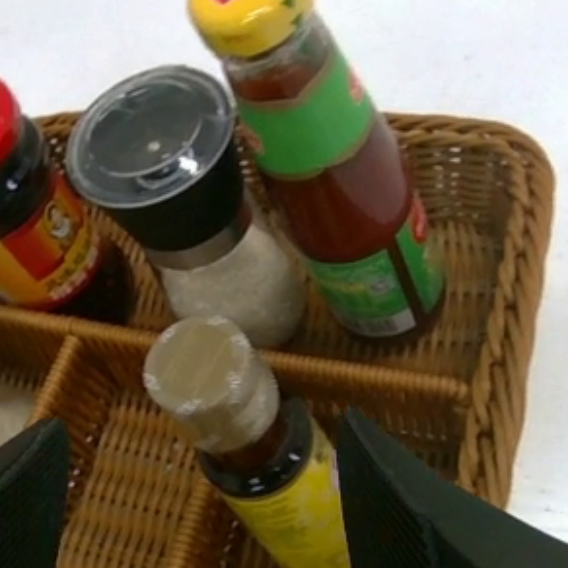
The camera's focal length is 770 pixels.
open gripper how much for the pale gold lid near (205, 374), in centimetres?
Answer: Around 2.6 cm, I'd say.
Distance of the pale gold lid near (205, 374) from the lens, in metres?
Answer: 0.189 m or so.
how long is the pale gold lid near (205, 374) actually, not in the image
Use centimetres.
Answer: About 3.6 cm, I think.
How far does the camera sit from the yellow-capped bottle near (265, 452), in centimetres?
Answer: Close to 21.1 cm.
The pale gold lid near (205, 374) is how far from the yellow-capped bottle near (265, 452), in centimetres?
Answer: approx 3.6 cm
